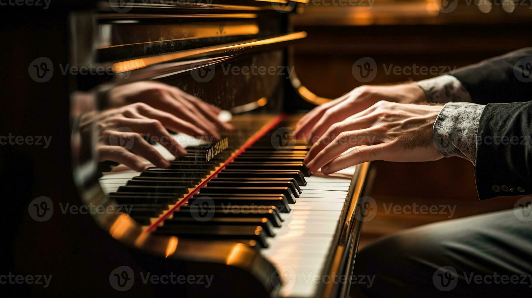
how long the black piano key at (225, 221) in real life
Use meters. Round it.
~0.10 meters.
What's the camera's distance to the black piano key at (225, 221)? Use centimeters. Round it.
~66 centimeters.
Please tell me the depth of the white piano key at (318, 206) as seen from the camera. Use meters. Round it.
~0.74 meters.
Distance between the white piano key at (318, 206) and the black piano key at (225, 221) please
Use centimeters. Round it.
~12 centimeters.
